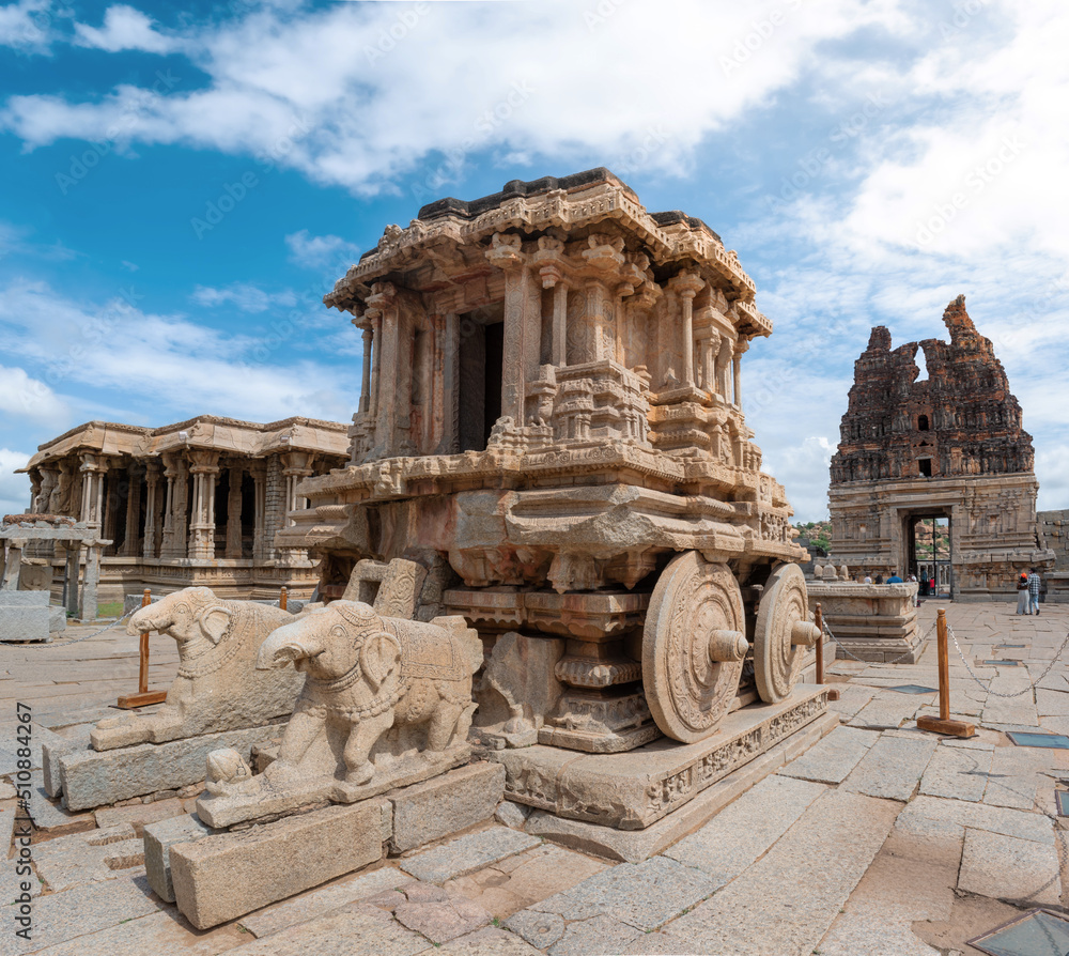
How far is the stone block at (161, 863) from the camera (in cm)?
289.3
